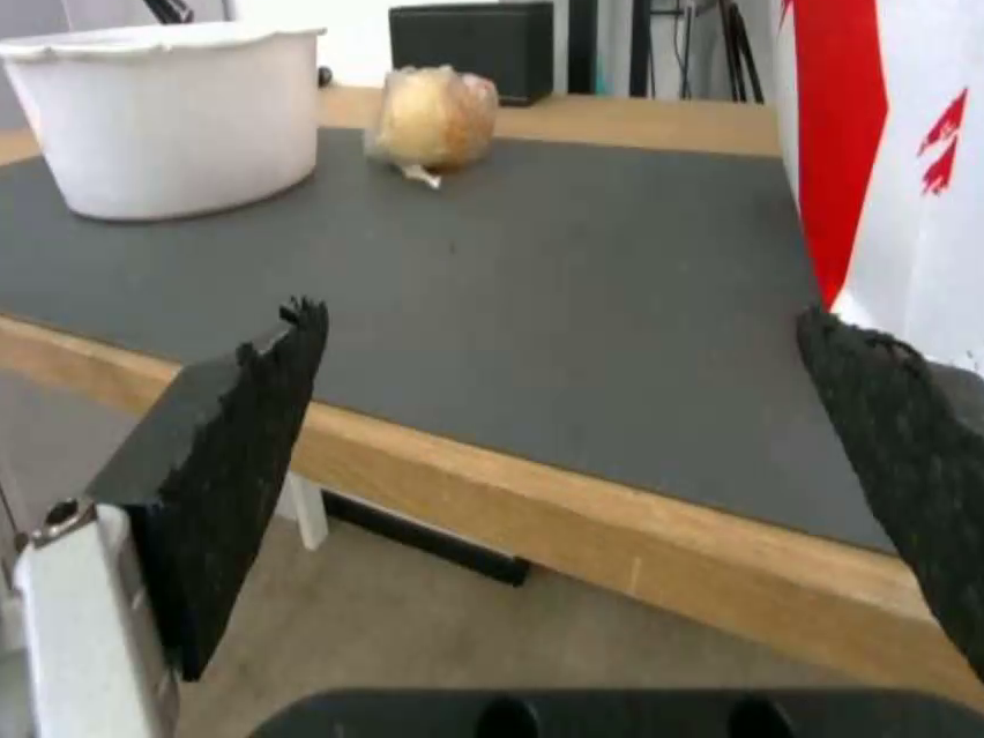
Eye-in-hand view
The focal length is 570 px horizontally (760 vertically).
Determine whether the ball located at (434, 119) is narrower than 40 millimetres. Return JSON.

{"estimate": false}

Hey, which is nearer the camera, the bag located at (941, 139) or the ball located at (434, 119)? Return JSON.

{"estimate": "bag"}

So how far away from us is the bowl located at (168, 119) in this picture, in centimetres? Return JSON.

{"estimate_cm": 37.6}

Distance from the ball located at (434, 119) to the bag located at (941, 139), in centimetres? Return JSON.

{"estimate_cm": 36.4}

